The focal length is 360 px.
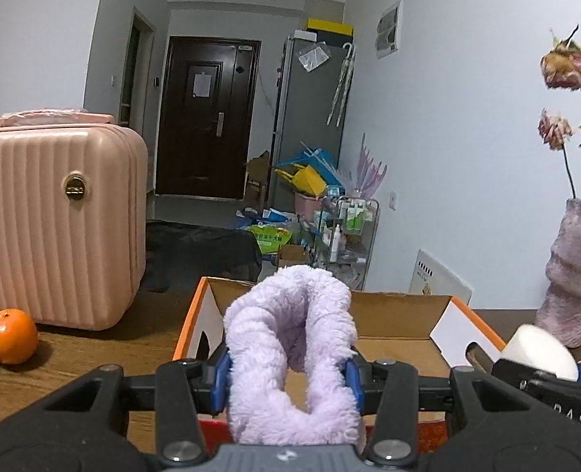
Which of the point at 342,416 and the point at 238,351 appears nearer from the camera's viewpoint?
the point at 342,416

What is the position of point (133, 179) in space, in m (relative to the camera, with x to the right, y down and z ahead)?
(-0.173, -0.065, 0.369)

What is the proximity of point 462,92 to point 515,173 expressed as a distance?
46.0cm

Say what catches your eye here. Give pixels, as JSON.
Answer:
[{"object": "fluffy lilac band", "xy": [285, 360]}]

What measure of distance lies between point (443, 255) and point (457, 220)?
0.493 feet

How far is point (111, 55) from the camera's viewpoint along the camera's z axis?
241.0 centimetres

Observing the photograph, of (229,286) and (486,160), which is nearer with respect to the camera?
(229,286)

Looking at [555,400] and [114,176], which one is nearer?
[555,400]

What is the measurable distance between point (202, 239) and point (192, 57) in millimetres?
3791

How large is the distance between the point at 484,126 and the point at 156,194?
422.1 cm

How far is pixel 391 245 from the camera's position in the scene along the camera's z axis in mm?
1779

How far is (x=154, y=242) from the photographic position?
116.9 centimetres

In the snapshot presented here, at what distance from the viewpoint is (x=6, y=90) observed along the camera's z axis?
1919mm

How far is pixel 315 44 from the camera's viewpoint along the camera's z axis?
2.613 metres

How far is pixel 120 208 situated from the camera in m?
0.341

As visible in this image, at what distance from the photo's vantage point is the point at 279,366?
0.371ft

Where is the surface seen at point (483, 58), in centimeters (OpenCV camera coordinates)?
(68.8, -64.6, 104.5)

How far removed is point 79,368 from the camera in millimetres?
308
